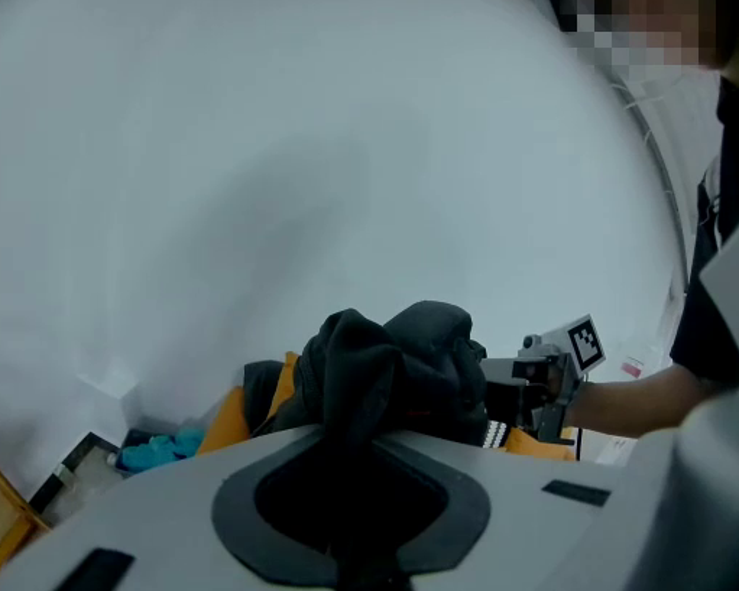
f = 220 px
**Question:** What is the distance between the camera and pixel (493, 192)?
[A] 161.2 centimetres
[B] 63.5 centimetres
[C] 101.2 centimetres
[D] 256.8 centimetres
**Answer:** B

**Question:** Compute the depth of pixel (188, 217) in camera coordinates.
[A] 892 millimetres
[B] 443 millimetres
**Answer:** B

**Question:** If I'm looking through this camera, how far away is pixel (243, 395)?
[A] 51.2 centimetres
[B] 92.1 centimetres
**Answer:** A

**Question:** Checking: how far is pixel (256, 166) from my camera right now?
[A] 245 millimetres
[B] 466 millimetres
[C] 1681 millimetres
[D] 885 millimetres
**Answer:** B

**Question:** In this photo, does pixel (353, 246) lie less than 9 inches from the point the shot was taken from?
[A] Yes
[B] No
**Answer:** B

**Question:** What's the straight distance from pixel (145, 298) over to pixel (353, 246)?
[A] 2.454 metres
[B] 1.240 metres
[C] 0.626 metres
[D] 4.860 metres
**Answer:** C

